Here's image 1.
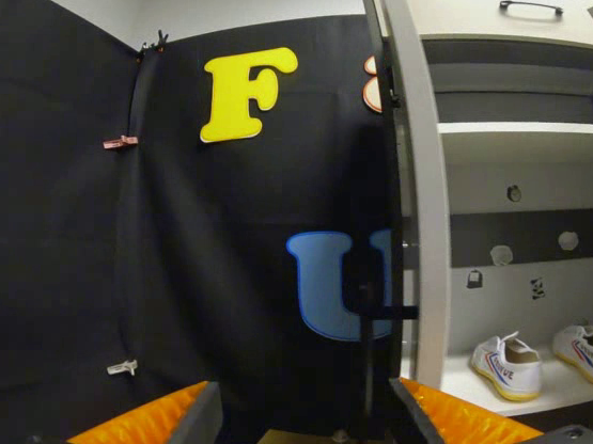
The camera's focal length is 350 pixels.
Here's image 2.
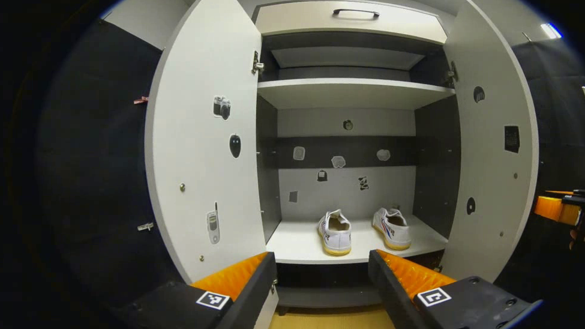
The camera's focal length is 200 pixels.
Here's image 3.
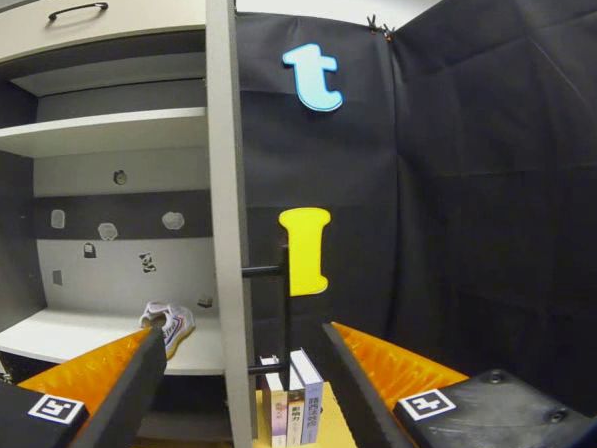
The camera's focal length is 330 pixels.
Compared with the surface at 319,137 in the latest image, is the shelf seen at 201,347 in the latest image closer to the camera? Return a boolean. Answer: true
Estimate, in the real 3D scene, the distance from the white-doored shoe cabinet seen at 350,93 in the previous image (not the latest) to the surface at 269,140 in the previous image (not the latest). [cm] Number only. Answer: 27.1
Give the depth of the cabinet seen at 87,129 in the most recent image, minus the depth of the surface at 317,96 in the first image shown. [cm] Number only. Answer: -46.6
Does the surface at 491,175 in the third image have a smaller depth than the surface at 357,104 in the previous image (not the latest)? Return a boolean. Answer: false
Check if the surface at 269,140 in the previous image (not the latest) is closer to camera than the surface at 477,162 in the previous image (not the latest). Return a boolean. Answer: false
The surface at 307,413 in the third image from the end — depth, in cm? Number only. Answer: 84.2
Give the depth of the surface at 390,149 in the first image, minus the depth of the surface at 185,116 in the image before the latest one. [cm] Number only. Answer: 23.2
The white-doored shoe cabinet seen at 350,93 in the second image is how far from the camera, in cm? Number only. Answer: 44.7
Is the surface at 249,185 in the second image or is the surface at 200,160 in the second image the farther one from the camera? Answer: surface at 249,185 in the second image
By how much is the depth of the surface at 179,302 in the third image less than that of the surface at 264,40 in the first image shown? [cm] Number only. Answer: 22.1
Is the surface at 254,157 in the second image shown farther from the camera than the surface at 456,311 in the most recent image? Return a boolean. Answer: false
